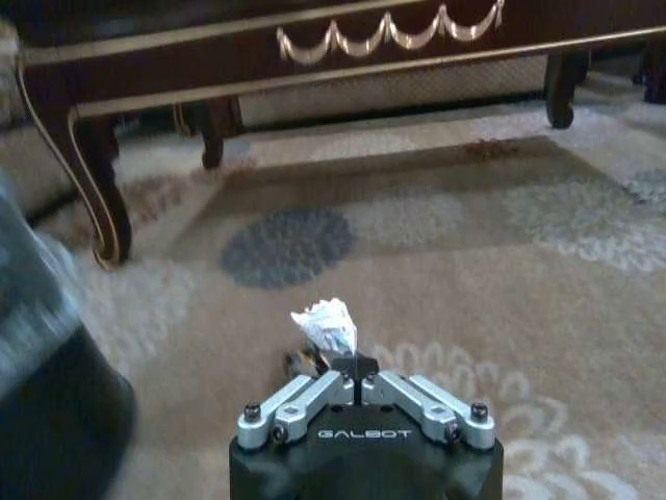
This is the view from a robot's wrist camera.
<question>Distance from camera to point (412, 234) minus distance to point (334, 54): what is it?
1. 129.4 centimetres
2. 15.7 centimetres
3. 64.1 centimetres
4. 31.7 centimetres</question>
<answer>2</answer>
